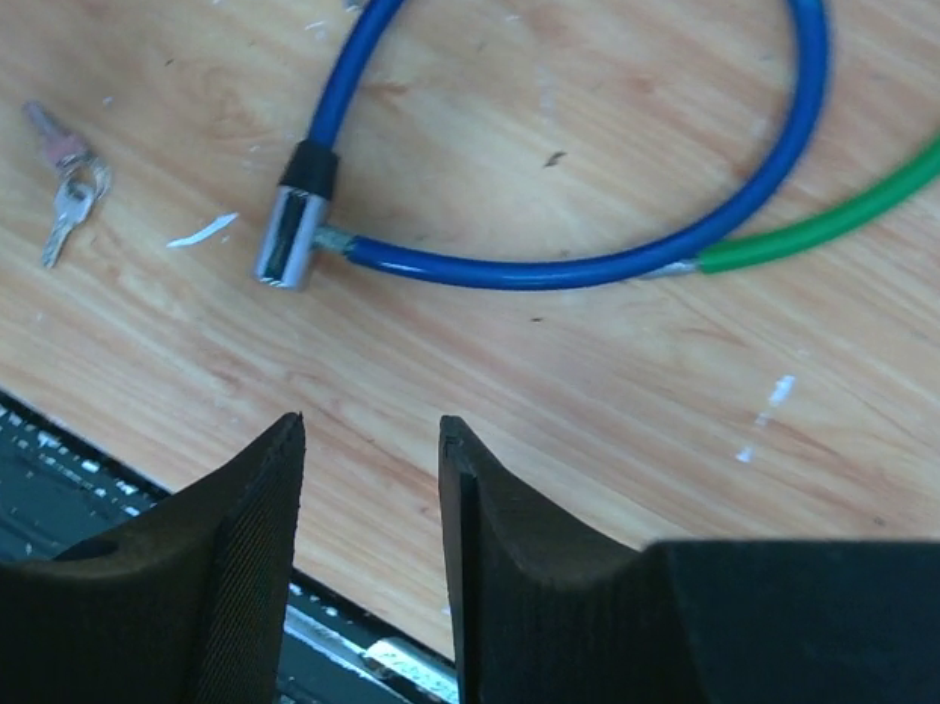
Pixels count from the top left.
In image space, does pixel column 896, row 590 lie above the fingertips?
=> no
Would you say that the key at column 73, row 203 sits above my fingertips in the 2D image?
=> yes
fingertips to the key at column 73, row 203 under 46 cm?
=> yes
